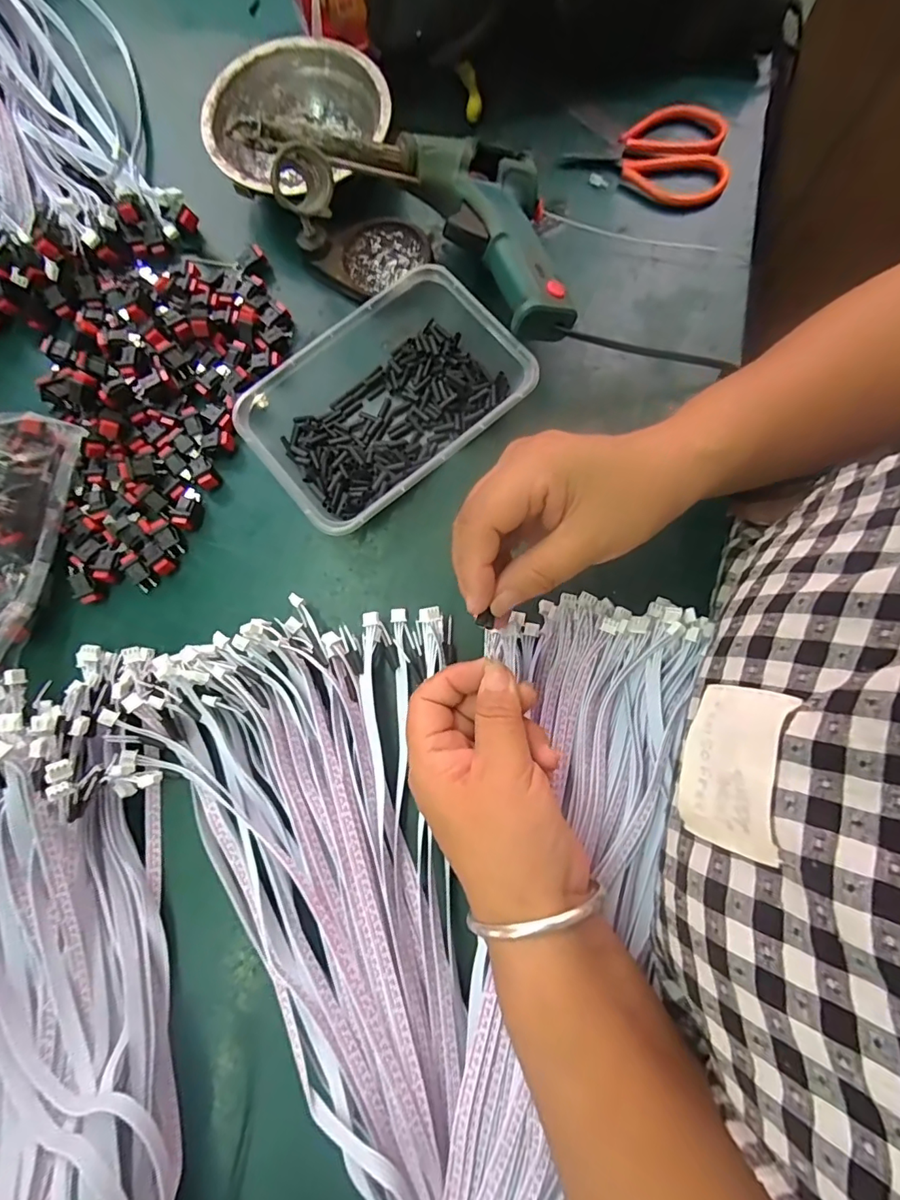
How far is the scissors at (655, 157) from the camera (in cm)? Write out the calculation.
Opposite edges: (560, 163), (727, 163)
Actual size across the view: about 12.0 cm
Size in pixels = 727 - 560 = 167 px
Focal length: about 500 px
Depth = focal length * actual size / size in pixels = 500 * 12.0 / 167 = 35.9 cm
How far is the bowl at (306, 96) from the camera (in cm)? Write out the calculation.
Opposite edges: (204, 148), (378, 66)
Actual size across the view: about 13.8 cm
Size in pixels = sqrt((378 - 204)^2 + (148 - 66)^2) = 192 px
Depth = focal length * actual size / size in pixels = 500 * 13.8 / 192 = 35.9 cm
